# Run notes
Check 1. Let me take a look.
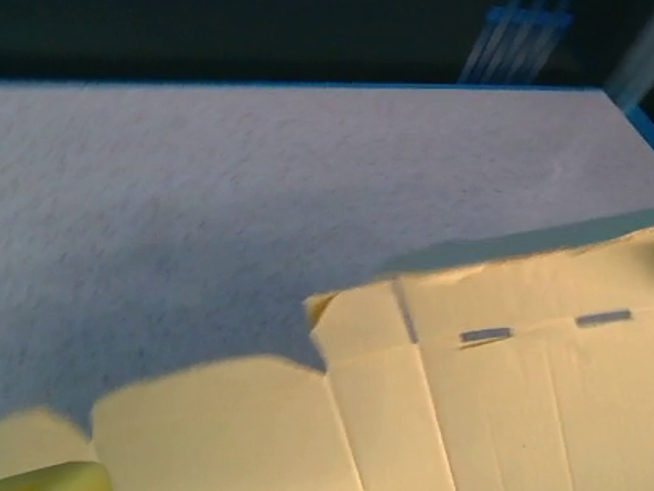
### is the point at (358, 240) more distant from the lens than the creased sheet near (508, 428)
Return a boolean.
True

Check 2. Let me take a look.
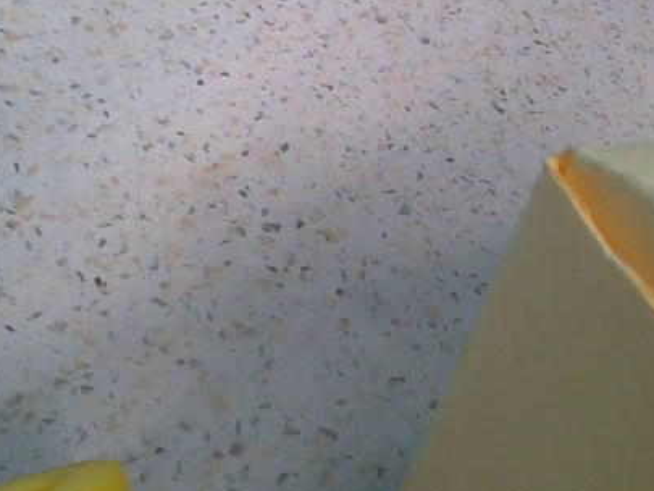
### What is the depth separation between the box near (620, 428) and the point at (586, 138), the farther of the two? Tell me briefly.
Around 15.9 cm, I think.

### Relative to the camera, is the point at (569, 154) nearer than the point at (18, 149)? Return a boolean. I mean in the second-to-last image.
False

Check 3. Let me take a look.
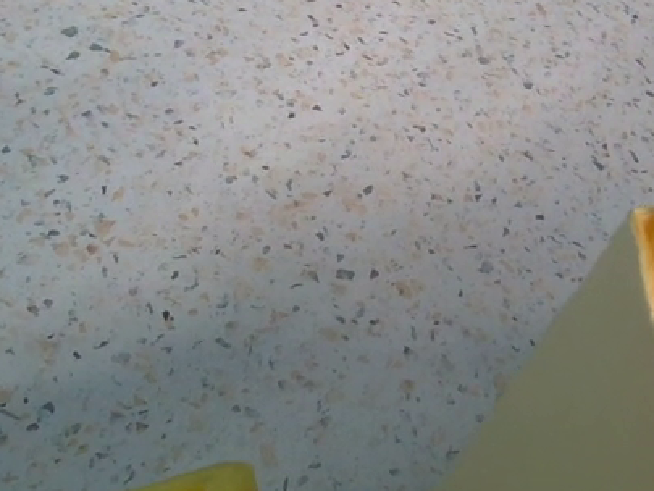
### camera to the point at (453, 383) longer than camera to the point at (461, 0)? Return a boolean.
False

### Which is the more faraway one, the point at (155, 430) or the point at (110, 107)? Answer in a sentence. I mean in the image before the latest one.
The point at (110, 107) is deeper.

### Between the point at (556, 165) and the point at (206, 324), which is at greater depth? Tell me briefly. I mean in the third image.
Looks like the point at (556, 165).

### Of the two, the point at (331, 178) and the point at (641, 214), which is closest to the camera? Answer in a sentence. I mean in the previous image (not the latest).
Pretty sure it's the point at (641, 214).

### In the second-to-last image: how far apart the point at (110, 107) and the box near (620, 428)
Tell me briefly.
Estimated: 15.7 cm.

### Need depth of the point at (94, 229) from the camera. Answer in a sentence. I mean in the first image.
The depth is 47.1 cm.

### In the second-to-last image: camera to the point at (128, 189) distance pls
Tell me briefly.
16.5 cm.

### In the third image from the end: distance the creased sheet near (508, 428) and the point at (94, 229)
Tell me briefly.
Roughly 33.7 cm.

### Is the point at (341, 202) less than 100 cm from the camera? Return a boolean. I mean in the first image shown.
True

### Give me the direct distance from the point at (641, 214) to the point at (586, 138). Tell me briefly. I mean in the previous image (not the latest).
17.4 cm

